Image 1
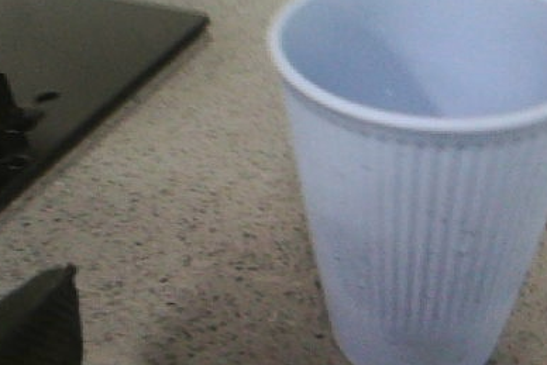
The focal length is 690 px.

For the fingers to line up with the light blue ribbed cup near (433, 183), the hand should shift 1.9 cm right.
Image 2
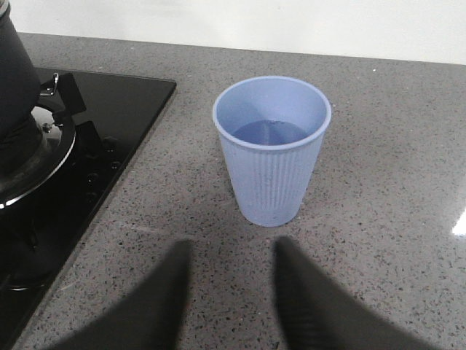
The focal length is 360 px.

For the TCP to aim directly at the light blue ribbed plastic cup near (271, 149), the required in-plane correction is 2.3 cm right and 0.4 cm up.
